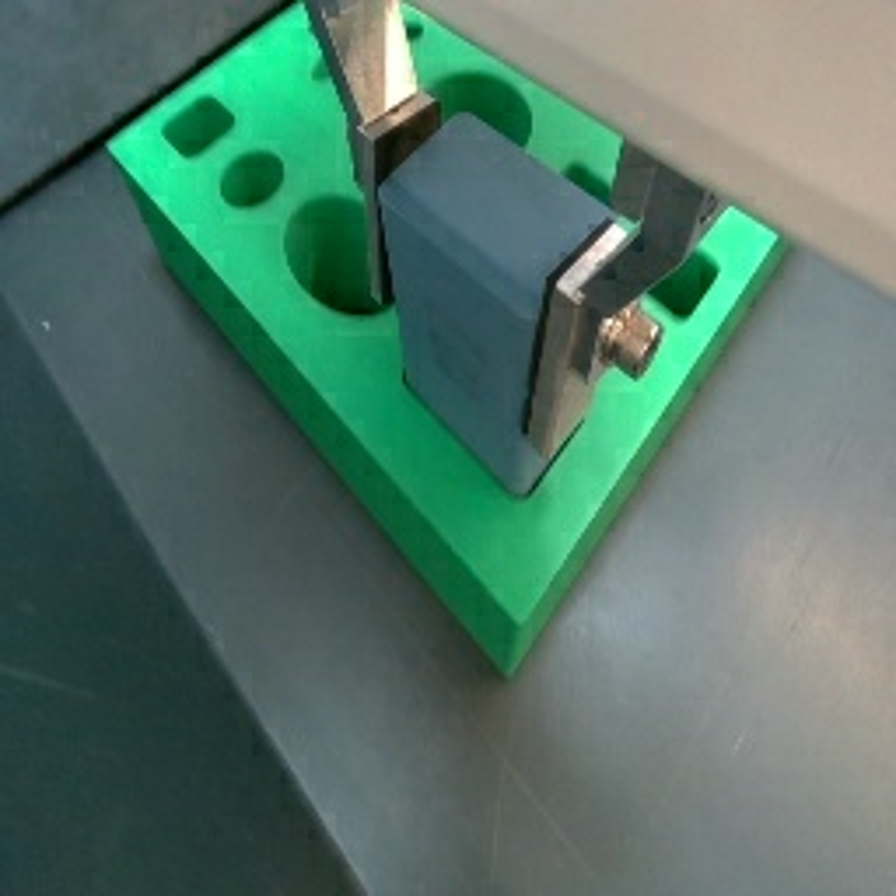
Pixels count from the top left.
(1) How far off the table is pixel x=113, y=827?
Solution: 58 millimeters
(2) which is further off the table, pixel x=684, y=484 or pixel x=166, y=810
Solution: pixel x=166, y=810
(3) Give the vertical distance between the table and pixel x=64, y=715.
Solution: 63 millimeters
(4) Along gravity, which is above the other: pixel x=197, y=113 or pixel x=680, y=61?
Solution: pixel x=680, y=61
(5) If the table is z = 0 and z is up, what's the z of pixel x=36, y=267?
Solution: 0 millimeters
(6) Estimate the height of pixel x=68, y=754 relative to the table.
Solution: 65 millimeters
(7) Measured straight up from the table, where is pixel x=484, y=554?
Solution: 49 millimeters
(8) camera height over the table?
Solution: 194 millimeters
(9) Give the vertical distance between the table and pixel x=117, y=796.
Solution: 56 millimeters
